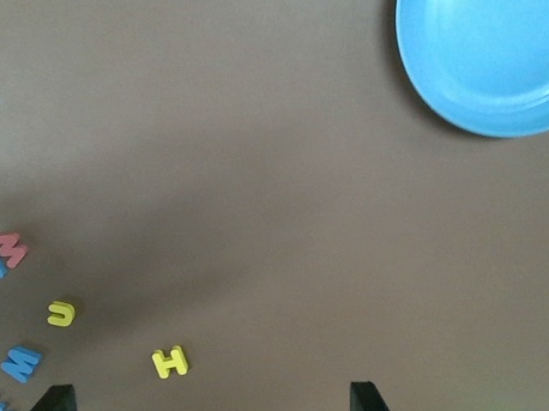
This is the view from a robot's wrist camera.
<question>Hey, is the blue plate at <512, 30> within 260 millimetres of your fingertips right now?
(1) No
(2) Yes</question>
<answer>(1) No</answer>
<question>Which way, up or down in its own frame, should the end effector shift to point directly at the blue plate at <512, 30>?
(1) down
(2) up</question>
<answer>(2) up</answer>
